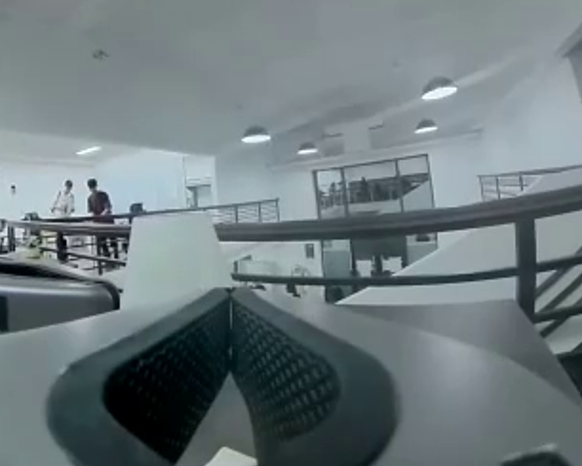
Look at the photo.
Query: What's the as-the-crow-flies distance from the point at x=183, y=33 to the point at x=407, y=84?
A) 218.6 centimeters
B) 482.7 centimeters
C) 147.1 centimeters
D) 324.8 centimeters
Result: B
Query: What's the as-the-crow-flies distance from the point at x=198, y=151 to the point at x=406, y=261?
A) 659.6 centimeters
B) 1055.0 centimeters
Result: A
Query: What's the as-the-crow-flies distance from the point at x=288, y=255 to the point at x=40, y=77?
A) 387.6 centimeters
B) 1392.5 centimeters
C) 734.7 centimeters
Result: C
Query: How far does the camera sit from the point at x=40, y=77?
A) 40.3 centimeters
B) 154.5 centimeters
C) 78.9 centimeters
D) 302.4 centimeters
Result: D
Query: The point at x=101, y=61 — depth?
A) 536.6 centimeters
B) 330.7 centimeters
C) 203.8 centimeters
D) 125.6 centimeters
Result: B
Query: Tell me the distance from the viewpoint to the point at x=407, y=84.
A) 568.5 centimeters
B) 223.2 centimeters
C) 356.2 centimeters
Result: A
